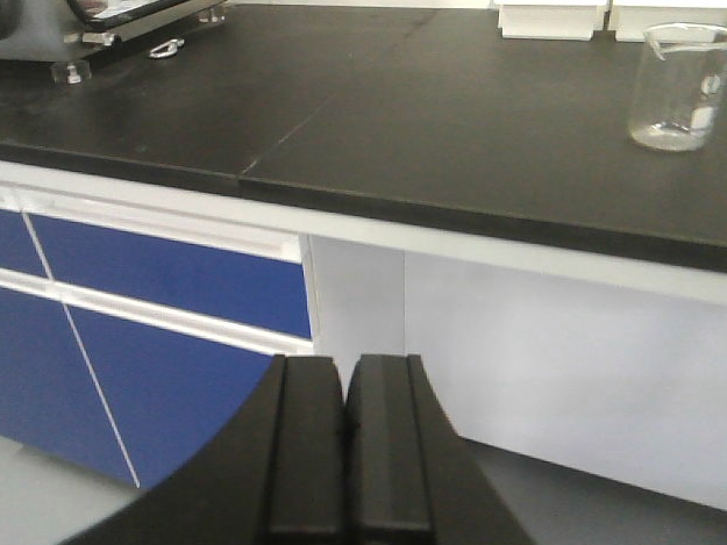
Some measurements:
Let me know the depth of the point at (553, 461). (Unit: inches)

Roughly 44.6 inches

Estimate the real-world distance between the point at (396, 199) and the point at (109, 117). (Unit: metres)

Roughly 0.407 metres

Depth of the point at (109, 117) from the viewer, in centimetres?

Roughly 67.9 centimetres

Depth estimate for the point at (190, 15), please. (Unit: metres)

Roughly 1.046 metres

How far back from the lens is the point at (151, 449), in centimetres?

Roughly 93.5 centimetres

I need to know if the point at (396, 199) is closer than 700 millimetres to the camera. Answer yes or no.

Yes

